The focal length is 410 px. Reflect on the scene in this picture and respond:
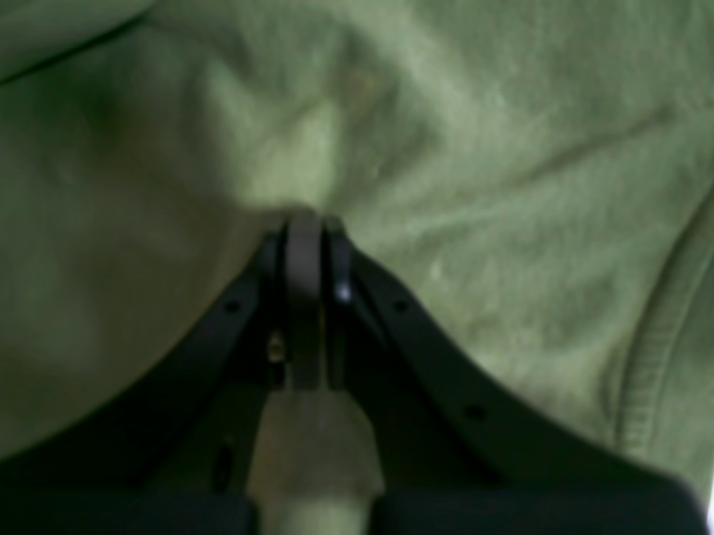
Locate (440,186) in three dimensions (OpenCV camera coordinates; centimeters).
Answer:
(2.6, -2.5, 13.1)

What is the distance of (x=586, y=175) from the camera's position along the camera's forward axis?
0.132 metres

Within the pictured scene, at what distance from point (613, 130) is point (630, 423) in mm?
89

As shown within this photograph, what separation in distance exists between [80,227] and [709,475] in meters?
0.205

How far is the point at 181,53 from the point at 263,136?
1.59 inches

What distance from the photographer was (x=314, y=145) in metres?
0.131

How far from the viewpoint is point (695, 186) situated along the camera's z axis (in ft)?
0.437

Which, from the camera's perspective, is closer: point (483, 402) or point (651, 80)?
point (483, 402)

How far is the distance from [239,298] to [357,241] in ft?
0.177

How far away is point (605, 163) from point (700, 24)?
5.4cm

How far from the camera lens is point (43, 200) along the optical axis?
123 mm

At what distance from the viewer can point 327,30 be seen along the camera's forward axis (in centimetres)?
13.2

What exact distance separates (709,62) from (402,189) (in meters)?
0.102

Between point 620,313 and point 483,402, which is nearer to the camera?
point 483,402

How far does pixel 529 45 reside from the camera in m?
0.136

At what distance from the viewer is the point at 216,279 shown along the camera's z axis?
124mm

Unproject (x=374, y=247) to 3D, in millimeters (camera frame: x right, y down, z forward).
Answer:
(5, -6, 128)

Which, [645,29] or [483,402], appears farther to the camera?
[645,29]

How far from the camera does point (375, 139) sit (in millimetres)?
132

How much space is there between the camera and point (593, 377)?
0.130 metres

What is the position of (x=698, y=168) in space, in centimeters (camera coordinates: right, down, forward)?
(10.3, -3.0, 13.3)
